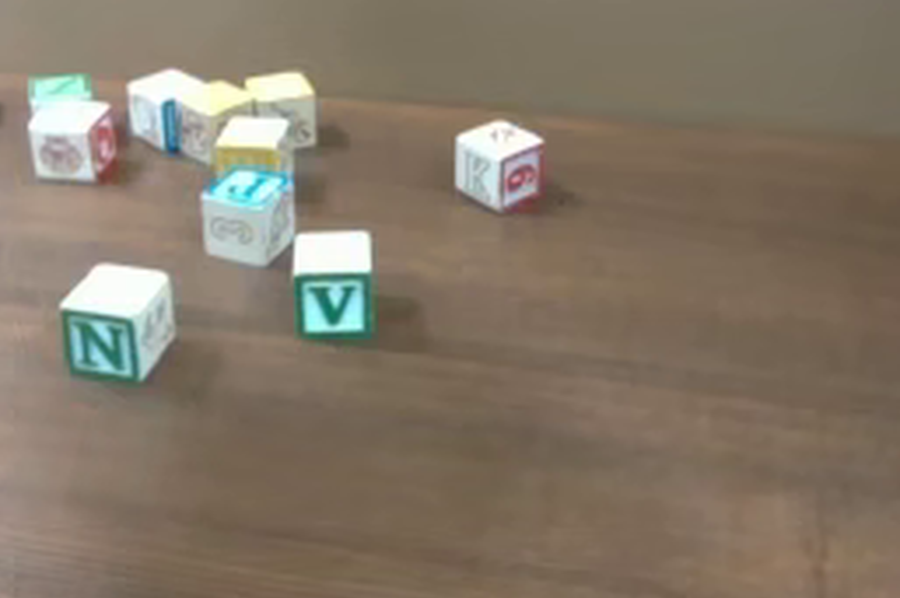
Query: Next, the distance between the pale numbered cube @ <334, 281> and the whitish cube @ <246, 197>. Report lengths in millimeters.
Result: About 72 mm.
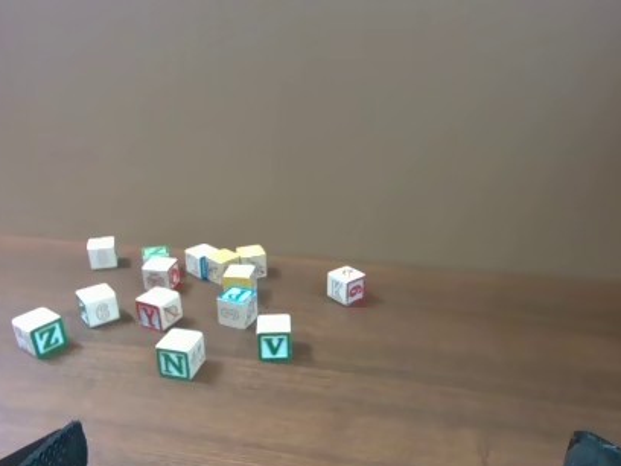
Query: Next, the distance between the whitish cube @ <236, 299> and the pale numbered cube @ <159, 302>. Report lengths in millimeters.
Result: About 74 mm.
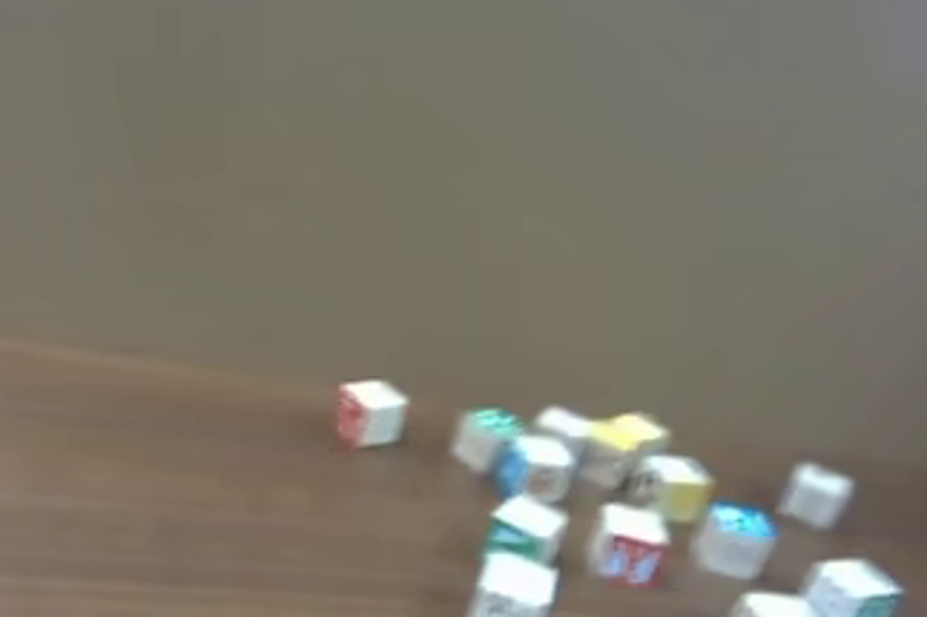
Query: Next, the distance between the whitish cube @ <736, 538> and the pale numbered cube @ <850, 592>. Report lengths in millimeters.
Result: About 63 mm.
